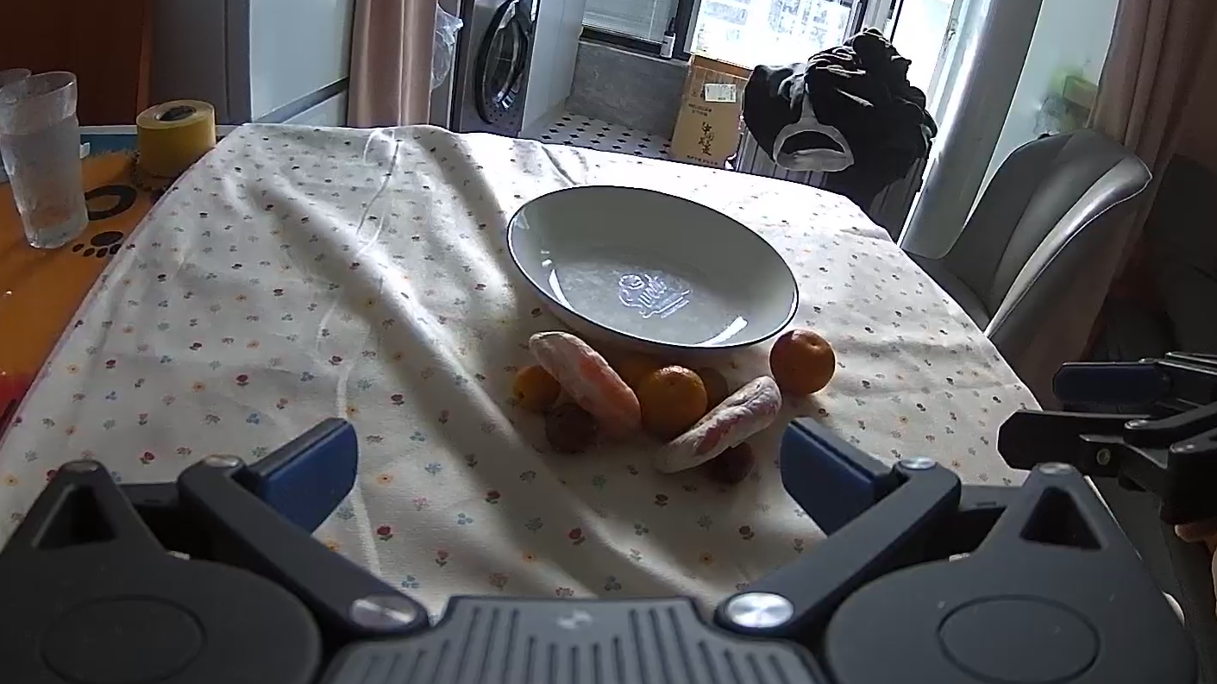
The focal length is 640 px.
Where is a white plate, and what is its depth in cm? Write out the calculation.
Location: (633, 266)
Edges: (508, 243), (797, 296)
Apparent size = √((797 − 508)² + (296 − 243)²) = 294 px
True size ≈ 20.3 cm
Distance = focal length × true size / apparent size = 640 × 20.3 / 294 = 44.2 cm
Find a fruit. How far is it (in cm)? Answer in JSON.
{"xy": [801, 355], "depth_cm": 38.0}
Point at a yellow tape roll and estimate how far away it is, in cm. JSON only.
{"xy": [178, 129], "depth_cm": 49.1}
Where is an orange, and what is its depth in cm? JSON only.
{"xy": [533, 386], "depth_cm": 34.8}
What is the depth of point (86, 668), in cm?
4.0
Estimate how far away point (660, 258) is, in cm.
50.0
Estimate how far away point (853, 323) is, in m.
0.477
